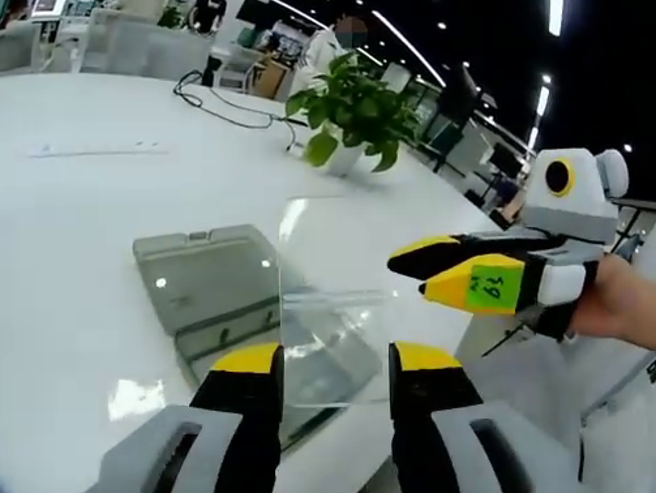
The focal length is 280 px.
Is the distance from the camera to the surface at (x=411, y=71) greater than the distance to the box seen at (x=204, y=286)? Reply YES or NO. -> YES
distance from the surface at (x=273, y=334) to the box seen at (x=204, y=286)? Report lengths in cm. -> 8.6 cm
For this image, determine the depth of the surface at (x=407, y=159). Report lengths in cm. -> It's 157.2 cm away.
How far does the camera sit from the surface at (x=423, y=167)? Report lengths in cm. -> About 163.8 cm.
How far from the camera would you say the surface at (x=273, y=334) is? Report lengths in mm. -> Estimated at 272 mm.
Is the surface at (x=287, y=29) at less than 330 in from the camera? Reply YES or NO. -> YES
